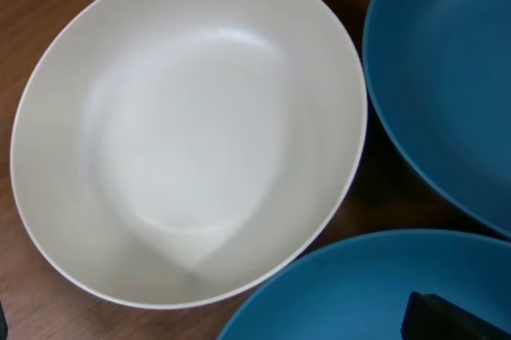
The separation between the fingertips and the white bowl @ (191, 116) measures 19.3 centimetres.
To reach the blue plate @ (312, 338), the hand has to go right.
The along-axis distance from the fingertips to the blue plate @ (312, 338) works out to 7.9 centimetres.
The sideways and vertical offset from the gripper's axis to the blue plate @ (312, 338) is 4.8 centimetres right and 9.5 centimetres down.
